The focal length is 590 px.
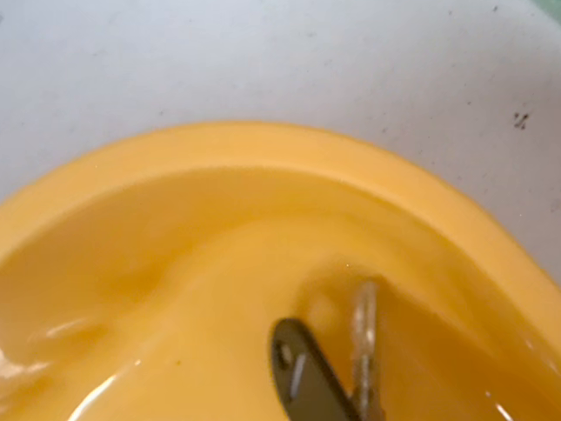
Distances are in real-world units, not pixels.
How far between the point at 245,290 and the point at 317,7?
65mm

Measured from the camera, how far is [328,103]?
0.141 metres

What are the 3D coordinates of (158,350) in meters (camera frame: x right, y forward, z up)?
(-0.026, 0.143, -0.030)

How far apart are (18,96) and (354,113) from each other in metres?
0.078

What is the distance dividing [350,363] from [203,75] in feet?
0.236

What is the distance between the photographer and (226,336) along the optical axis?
14.1cm

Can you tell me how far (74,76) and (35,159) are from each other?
0.066 ft

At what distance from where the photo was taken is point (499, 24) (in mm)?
135

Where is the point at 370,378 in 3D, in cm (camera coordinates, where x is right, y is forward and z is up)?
(2.0, 12.7, -3.4)

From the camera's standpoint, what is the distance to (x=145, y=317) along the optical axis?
14.2 centimetres

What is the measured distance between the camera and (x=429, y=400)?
13.3 cm

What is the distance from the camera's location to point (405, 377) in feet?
0.438

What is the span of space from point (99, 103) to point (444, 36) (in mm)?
83

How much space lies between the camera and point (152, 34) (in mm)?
148

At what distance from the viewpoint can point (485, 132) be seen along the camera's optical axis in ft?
0.444

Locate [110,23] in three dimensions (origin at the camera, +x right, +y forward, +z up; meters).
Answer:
(-0.038, 0.149, 0.041)

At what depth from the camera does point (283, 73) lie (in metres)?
0.143
